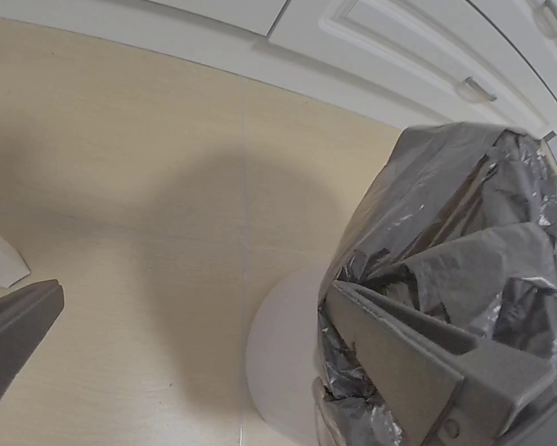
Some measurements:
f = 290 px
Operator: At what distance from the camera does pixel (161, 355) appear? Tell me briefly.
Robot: Depth: 24.2 cm.
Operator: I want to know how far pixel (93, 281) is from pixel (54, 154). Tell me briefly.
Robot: Straight line: 13.6 cm.
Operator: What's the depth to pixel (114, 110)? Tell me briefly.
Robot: Looks like 27.9 cm.
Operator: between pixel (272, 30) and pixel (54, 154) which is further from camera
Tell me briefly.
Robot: Pixel (272, 30) is more distant.
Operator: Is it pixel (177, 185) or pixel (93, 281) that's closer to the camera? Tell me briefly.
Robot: It looks like pixel (93, 281) is nearer.
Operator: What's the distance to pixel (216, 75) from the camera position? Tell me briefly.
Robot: Roughly 37.9 cm.
